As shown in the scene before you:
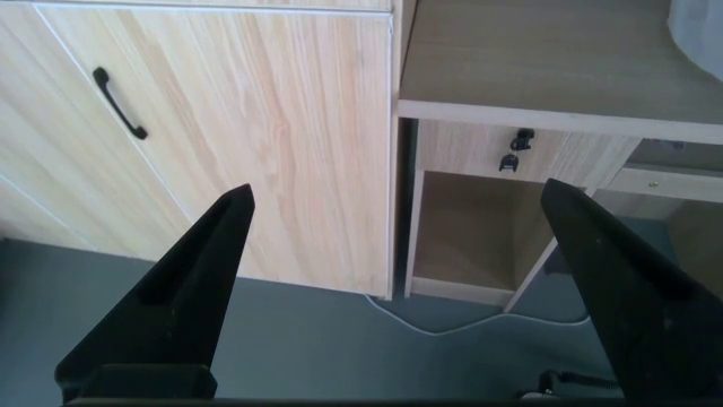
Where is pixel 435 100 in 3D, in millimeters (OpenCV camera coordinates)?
(97, -144, 483)

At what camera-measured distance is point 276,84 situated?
496mm

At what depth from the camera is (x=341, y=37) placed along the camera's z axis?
43.2 centimetres

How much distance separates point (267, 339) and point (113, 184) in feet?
1.74

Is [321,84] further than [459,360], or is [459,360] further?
[459,360]

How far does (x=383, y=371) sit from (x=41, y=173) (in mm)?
885

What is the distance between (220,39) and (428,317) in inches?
33.23

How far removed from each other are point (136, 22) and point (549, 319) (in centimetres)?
110.4

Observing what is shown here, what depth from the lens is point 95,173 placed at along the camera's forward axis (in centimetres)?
73.9

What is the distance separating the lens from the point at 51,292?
108.5 cm

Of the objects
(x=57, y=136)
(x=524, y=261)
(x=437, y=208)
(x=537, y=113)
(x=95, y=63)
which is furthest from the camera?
(x=437, y=208)

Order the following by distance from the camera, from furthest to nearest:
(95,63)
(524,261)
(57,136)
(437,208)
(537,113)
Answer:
1. (437,208)
2. (524,261)
3. (57,136)
4. (95,63)
5. (537,113)

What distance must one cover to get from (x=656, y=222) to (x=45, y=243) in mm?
1921

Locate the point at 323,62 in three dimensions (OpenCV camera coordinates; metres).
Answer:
(-0.045, -0.184, 0.461)

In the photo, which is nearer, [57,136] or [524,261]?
[57,136]

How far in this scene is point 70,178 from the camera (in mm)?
768

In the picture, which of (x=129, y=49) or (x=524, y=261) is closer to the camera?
(x=129, y=49)

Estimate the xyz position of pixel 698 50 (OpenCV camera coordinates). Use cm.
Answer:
(44.0, -21.0, 48.5)

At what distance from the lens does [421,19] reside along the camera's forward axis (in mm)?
603

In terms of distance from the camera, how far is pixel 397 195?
0.66m

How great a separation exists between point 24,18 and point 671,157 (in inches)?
35.30

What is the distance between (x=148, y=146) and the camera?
2.098ft

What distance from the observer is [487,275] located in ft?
3.15
